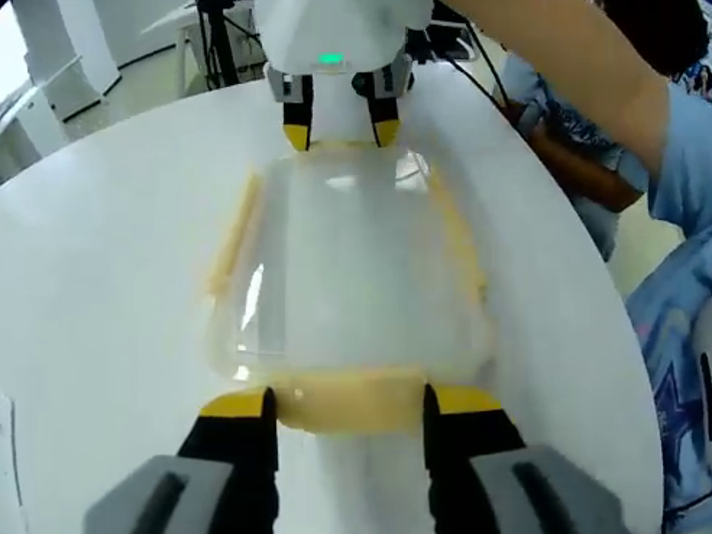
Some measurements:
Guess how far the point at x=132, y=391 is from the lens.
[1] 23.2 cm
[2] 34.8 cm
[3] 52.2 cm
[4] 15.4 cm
4

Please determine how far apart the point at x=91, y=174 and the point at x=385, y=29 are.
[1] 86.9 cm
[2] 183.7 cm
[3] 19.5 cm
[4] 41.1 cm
4

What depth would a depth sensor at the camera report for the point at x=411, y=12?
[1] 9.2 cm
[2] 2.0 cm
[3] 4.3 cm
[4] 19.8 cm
1

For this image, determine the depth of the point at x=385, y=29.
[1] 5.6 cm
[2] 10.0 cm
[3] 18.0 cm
2

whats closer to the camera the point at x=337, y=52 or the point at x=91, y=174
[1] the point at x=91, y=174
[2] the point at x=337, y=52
2

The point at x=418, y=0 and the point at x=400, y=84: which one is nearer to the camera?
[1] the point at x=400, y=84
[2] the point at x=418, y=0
2

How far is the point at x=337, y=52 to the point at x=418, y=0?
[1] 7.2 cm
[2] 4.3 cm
2

